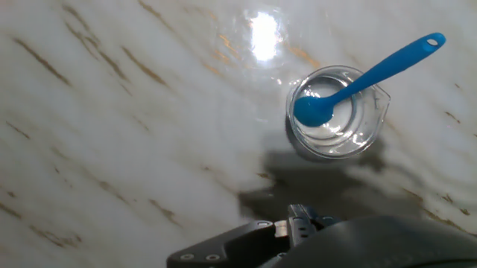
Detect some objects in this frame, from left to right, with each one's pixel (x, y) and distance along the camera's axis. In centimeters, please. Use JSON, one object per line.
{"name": "blue spoon", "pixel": [310, 111], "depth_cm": 37.0}
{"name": "clear glass beaker", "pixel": [356, 122], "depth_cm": 37.8}

